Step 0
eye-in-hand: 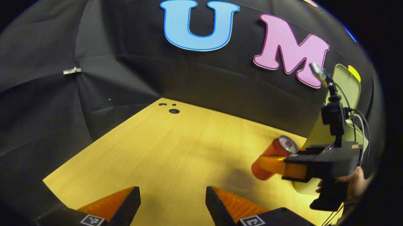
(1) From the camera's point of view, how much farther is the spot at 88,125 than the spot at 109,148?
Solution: ~231 millimetres
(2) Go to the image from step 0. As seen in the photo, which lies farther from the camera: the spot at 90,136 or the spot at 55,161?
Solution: the spot at 90,136
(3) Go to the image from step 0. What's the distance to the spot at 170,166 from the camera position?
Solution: ~364 millimetres
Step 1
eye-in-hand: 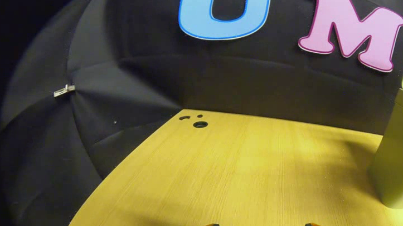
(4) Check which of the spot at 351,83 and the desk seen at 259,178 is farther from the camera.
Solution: the spot at 351,83
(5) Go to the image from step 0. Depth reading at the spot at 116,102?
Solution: ~713 millimetres
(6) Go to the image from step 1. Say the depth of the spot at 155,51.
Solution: ~661 millimetres
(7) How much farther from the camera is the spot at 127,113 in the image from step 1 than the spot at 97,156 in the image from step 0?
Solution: 442 millimetres
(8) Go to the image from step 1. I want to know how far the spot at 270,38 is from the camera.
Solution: ~508 millimetres
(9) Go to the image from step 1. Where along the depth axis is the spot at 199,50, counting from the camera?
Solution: ~613 millimetres
